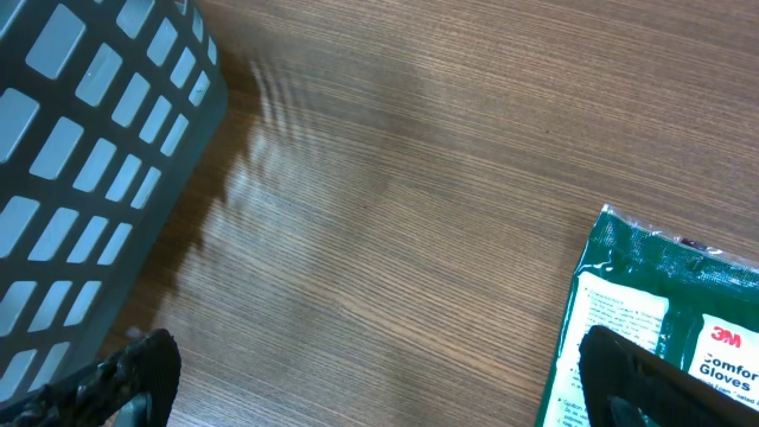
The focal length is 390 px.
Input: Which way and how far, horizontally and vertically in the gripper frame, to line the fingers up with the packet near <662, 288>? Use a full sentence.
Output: In the end effector's frame, pointing the fingers straight at the packet near <662, 288> calls for a shift of 17.3 cm to the right and 7.1 cm down.
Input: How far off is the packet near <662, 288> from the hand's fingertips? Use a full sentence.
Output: Distance from the claw tips to the packet near <662, 288> is estimated at 22.2 cm.
